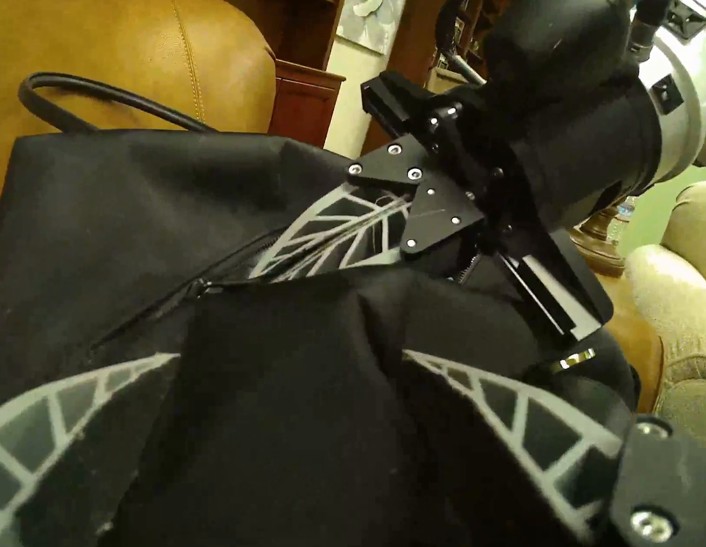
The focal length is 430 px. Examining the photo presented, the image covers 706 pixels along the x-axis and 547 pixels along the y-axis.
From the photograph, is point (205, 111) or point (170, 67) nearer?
point (170, 67)

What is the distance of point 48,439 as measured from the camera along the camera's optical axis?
6.5cm

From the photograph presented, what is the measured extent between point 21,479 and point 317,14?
2.279 metres

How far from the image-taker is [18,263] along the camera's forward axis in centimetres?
12.4

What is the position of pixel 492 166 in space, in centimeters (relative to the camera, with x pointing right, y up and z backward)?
(5.3, 4.0, -16.0)

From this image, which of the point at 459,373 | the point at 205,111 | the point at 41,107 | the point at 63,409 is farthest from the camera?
the point at 205,111

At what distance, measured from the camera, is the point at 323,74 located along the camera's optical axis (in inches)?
71.86

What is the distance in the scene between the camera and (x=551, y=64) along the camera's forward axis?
0.122m

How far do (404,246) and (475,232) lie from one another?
0.034 m

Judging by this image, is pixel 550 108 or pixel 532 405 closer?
pixel 532 405

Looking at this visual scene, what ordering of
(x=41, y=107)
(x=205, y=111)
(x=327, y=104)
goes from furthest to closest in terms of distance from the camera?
1. (x=327, y=104)
2. (x=205, y=111)
3. (x=41, y=107)

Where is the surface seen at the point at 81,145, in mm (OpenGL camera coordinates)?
(-108, 51, -150)

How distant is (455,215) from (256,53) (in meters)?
0.626

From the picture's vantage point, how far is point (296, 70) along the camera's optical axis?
1.694m

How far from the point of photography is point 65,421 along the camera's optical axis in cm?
7.1

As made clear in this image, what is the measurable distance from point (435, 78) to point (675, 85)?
3.300 ft

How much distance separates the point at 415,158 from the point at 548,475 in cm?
12.5

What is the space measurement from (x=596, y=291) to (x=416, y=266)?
0.061 m

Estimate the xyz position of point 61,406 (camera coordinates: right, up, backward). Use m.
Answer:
(-0.056, -0.027, -0.073)

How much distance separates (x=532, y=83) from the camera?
129mm

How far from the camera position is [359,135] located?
3.333m

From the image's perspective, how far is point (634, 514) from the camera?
0.195 feet

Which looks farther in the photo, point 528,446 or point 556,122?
point 556,122
